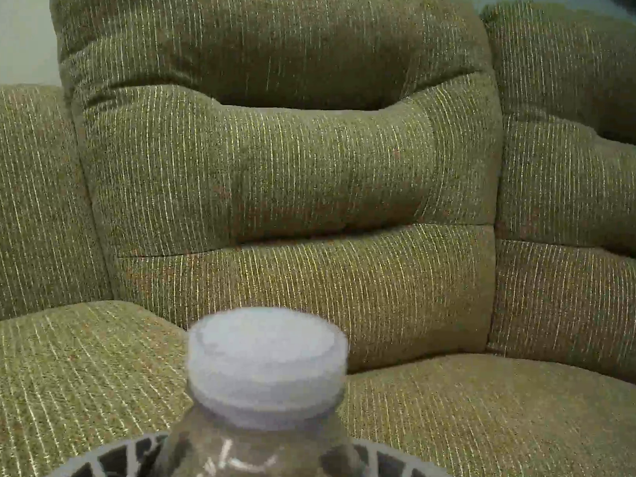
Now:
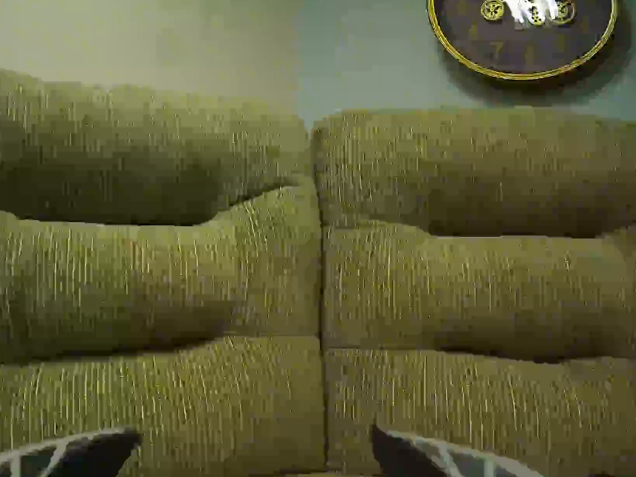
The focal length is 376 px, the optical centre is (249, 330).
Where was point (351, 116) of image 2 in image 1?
[526, 9]
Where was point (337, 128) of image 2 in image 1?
[514, 17]
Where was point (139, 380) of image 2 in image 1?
[344, 263]
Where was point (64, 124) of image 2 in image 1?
[265, 3]
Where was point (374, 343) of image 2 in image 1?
[549, 237]
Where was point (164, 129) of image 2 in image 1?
[359, 9]
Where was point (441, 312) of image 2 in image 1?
[612, 214]
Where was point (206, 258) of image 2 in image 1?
[406, 144]
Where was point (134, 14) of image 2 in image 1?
out of view
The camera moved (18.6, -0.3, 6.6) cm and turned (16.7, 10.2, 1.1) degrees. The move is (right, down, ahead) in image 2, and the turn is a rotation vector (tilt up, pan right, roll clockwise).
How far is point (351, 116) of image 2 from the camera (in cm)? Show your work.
Same point in image 1: (526, 9)
Lens distortion: too large to triangulate
Estimated depth ≈ 66.9 cm
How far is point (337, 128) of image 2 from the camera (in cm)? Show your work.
Same point in image 1: (514, 17)
Lens distortion: too large to triangulate
Estimated depth ≈ 67.1 cm
